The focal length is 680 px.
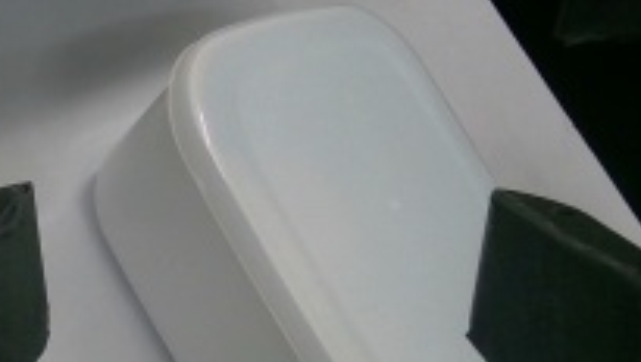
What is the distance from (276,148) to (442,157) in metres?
0.076

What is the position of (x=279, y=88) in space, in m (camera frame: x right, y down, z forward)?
(-0.011, -0.024, 0.182)

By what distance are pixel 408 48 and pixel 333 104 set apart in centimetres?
5.6

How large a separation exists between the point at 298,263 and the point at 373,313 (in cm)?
2.5

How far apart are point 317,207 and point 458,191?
0.069 m

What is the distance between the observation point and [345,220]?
0.178 meters

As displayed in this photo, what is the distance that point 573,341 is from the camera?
89 millimetres

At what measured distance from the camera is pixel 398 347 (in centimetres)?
17.0

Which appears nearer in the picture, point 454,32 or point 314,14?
point 314,14

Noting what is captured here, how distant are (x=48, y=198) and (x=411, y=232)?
105mm

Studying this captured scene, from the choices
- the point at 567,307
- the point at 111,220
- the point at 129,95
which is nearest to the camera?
the point at 567,307

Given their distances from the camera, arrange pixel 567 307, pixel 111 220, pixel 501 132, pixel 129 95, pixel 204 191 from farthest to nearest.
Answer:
pixel 501 132 → pixel 129 95 → pixel 111 220 → pixel 204 191 → pixel 567 307

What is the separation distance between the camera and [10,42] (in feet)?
0.677

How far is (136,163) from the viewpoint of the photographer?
175 millimetres

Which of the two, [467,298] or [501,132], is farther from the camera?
[501,132]

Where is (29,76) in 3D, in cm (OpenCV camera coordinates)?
(-9.1, -3.3, 20.6)

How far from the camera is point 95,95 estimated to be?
0.221 m

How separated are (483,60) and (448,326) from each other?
0.301 metres

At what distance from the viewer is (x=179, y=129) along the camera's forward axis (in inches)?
6.16

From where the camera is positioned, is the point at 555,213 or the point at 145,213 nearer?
the point at 555,213

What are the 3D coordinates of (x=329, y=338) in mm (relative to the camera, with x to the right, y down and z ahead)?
(2, 36, 155)

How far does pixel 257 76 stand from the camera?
17.8 cm

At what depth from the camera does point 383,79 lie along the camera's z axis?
22.3 cm
